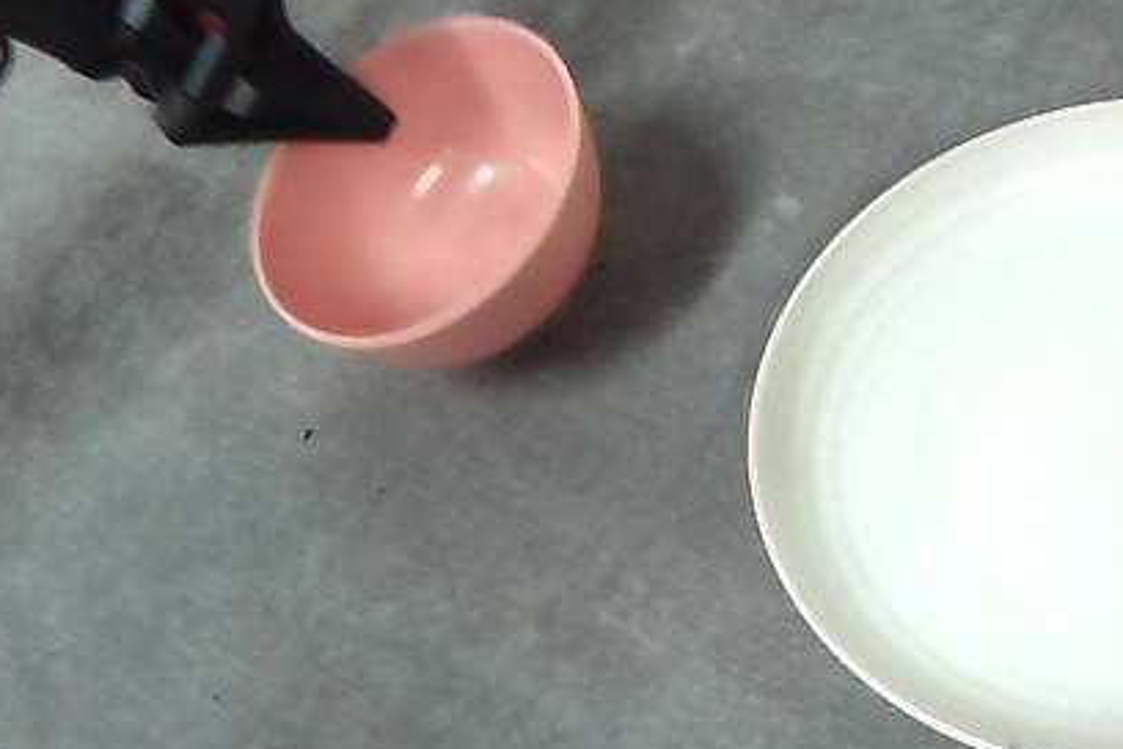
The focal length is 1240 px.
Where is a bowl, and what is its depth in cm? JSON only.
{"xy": [428, 246], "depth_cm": 45.2}
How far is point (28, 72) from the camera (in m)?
0.598
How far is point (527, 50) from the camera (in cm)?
41.0
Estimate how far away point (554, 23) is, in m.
0.496
